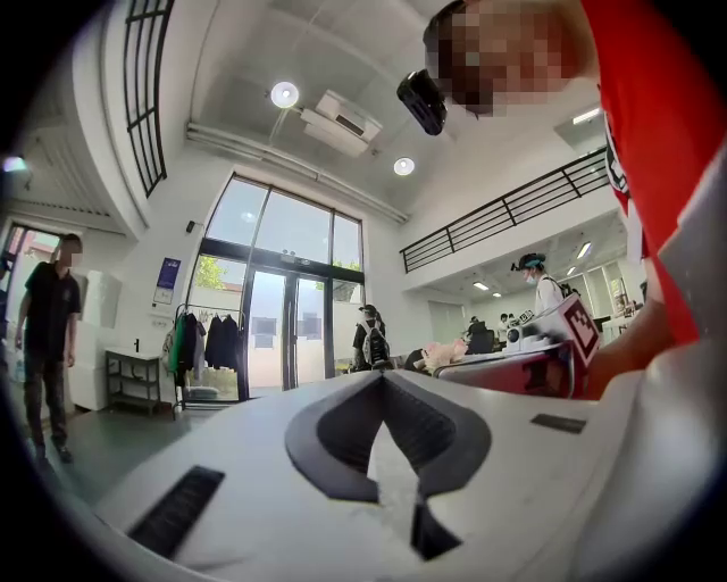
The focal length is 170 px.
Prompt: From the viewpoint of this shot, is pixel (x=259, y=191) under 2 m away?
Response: no

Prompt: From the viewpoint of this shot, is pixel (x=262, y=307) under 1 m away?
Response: no

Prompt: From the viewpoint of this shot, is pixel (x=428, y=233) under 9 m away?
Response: yes

